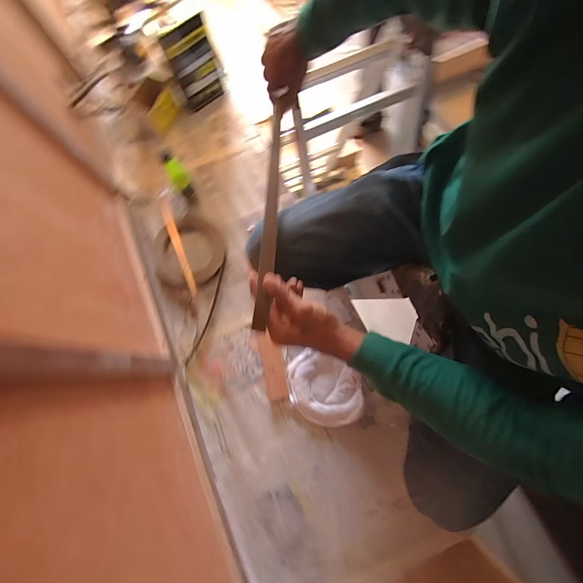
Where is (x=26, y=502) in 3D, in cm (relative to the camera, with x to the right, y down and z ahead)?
(-27.3, 21.7, 29.4)

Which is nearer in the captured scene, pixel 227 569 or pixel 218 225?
pixel 227 569

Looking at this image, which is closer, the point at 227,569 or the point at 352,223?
the point at 352,223

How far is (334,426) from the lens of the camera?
694 mm

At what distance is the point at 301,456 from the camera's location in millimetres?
683

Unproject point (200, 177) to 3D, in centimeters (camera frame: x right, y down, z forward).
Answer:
(-29.1, -36.5, 91.4)

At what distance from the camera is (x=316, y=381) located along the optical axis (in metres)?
0.722

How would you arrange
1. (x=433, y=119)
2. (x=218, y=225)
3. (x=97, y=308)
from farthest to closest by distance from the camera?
(x=433, y=119) > (x=218, y=225) > (x=97, y=308)

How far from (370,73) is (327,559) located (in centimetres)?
132.3

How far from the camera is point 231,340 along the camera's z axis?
775mm

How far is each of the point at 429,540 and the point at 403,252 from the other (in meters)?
0.630

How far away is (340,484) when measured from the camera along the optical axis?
667 millimetres

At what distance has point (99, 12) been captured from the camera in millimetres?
1155

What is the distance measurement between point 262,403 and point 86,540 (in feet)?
1.388

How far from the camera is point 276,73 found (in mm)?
559

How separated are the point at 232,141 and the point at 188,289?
20.58 inches

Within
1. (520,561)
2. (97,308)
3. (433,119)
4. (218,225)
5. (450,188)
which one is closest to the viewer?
(450,188)

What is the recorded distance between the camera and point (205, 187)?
910 millimetres

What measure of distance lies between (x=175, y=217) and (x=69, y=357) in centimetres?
55.3

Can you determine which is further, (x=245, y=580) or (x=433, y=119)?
(x=433, y=119)

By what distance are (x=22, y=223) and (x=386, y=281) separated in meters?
0.633

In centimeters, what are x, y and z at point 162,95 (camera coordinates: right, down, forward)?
(-40.9, -62.2, 90.9)

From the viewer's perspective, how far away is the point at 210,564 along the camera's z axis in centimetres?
57.9
